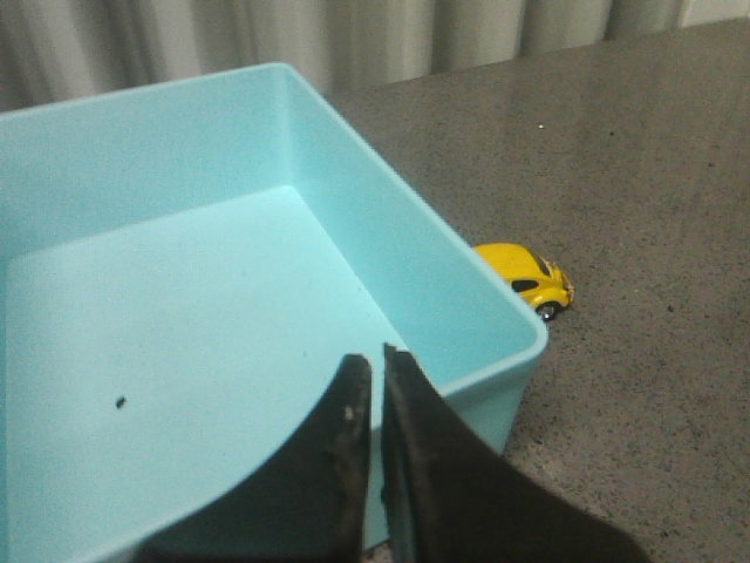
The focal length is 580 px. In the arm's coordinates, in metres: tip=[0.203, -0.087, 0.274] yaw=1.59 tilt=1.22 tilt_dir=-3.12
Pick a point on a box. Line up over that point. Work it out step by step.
Box: at (176, 305)
Where the gripper would land: below the picture
Error right in the picture ≈ -0.122 m
Error up in the picture ≈ 0.198 m
Picture right, in the arm's axes = (cos(yaw), sin(yaw)) = (cos(1.59), sin(1.59)) = (-0.019, 1.000)
Picture up, in the arm's axes = (-sin(yaw), cos(yaw)) = (-1.000, -0.019)
Move = error right × picture right + error up × picture up = -0.122 × (-0.019, 1.000) + 0.198 × (-1.000, -0.019) = (-0.196, -0.126) m
Goal = tip + move = (0.203, -0.087) + (-0.196, -0.126) = (0.007, -0.213) m
Length of the move = √((-0.196)² + (-0.126)²) = 0.233 m
Lined up to begin with (within 0.02 m)? 0.233 ≥ 0.02, so no
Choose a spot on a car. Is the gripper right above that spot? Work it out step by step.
Car: at (525, 277)
Where the gripper would land: below the picture
Error right in the picture ≈ 0.096 m
Error up in the picture ≈ 0.189 m
Picture right, in the arm's axes = (cos(yaw), sin(yaw)) = (cos(1.59), sin(1.59)) = (-0.019, 1.000)
Picture up, in the arm's axes = (-sin(yaw), cos(yaw)) = (-1.000, -0.019)
Move = error right × picture right + error up × picture up = 0.096 × (-0.019, 1.000) + 0.189 × (-1.000, -0.019) = (-0.191, 0.092) m
Goal = tip + move = (0.203, -0.087) + (-0.191, 0.092) = (0.012, 0.005) m
Length of the move = √((-0.191)² + 0.092²) = 0.212 m
Lined up (within 0.02 m)? 0.212 ≥ 0.02, so no
